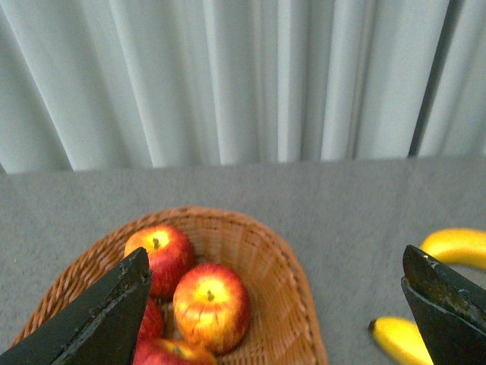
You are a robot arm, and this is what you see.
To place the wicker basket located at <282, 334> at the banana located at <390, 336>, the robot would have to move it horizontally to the right in the image.
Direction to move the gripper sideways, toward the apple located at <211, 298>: left.
